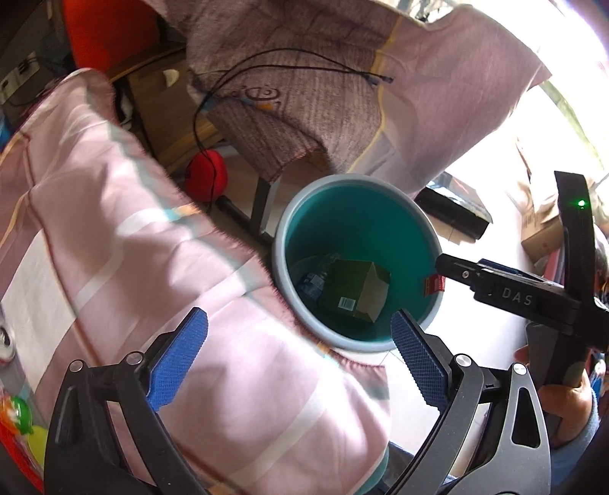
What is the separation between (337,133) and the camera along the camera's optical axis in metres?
0.304

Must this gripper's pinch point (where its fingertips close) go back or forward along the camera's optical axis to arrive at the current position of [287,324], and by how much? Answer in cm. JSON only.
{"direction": "forward", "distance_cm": 8.4}

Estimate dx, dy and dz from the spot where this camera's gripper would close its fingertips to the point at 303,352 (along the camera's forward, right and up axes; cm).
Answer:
(3.6, 0.5, -4.6)

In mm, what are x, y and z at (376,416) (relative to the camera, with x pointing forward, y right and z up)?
(148, 65, -140)

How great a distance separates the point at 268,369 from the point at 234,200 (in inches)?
26.62

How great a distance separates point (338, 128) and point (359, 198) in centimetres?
11.2

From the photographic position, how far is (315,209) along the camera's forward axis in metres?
0.346

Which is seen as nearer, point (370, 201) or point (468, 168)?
point (370, 201)

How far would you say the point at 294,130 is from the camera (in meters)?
0.299

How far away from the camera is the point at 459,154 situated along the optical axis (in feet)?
1.241

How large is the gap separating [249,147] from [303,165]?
562 millimetres

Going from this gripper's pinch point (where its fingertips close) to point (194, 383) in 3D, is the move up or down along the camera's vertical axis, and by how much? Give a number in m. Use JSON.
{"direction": "down", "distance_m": 0.053}

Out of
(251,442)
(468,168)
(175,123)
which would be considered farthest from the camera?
(468,168)

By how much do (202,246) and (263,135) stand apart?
0.715ft

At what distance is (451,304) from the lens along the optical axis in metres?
0.747

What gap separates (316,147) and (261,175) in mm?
105

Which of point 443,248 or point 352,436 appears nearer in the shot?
point 352,436

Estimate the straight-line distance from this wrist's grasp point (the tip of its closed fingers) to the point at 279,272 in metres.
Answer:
0.113

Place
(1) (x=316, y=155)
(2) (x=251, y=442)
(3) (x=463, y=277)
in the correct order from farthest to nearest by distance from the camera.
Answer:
1. (1) (x=316, y=155)
2. (3) (x=463, y=277)
3. (2) (x=251, y=442)

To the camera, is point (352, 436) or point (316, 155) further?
point (316, 155)

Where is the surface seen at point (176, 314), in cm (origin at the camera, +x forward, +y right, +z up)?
(12.9, -7.6, -4.3)

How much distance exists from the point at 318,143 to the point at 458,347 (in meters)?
0.877

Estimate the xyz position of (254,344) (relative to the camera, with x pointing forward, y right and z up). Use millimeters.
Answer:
(148, -29, -66)

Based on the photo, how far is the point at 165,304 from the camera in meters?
0.135

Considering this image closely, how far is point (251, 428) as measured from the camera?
4.74 inches

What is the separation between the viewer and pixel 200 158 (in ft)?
2.053

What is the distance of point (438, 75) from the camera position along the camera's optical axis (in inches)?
12.47
